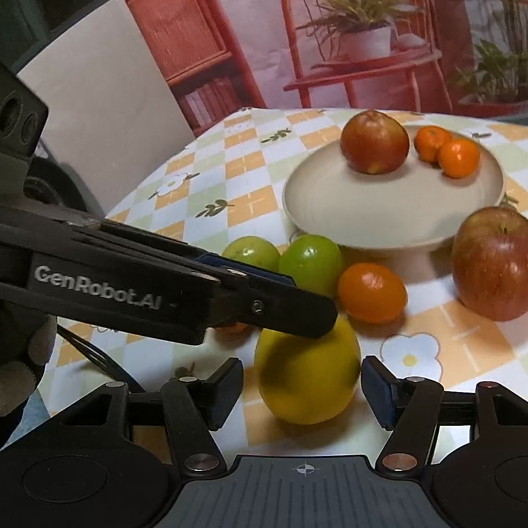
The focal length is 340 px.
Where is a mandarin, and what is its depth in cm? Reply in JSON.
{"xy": [372, 293], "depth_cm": 19.7}
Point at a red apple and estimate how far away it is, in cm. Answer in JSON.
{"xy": [373, 142], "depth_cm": 28.4}
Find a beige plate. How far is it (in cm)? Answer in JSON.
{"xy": [340, 213], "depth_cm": 29.4}
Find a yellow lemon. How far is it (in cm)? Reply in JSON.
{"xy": [308, 371], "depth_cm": 12.8}
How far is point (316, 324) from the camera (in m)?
0.129
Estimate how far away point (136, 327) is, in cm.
8.2
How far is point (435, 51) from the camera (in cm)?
73.0
